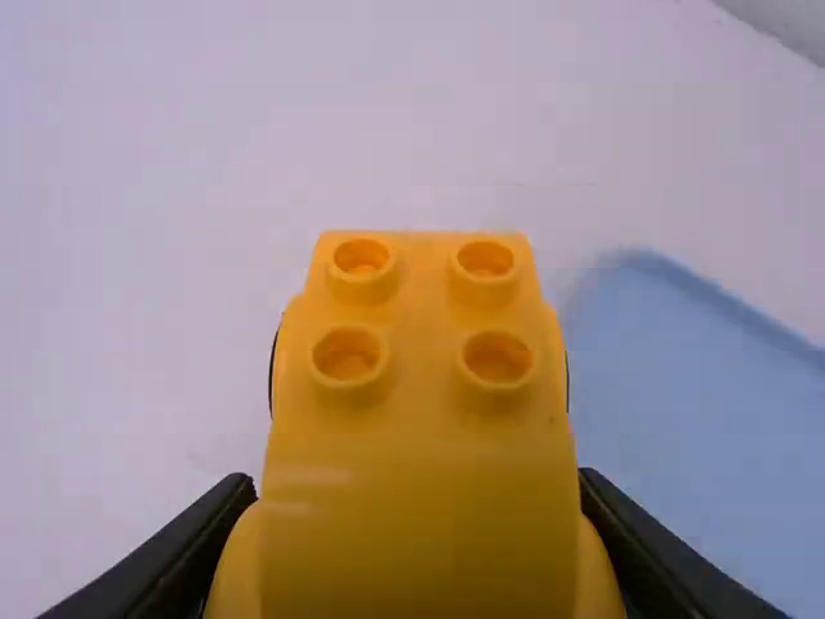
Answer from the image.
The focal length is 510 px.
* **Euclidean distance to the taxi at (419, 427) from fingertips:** 35 mm.
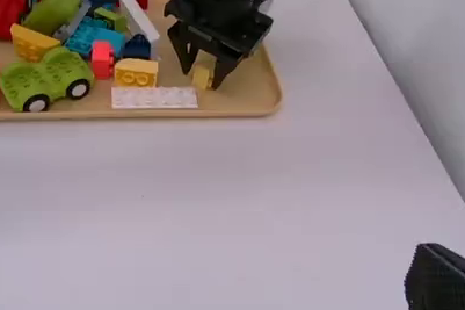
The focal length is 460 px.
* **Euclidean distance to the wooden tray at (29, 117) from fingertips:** 416 mm.
